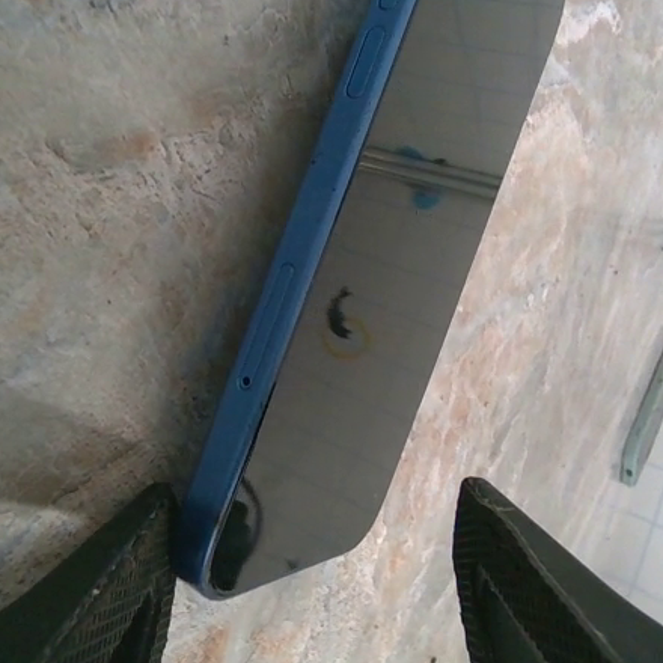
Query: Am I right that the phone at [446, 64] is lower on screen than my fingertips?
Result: No.
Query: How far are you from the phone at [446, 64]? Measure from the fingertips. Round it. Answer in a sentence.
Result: The separation between the fingertips and the phone at [446, 64] measures 9 centimeters.
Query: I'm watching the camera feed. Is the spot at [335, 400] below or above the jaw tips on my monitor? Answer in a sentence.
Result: The spot at [335, 400] appears above the jaw tips in the frame.
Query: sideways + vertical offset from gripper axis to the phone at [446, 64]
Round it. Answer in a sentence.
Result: In the gripper frame, pointing the fingers straight at the phone at [446, 64] calls for a shift of 3 centimeters to the right and 6 centimeters up.
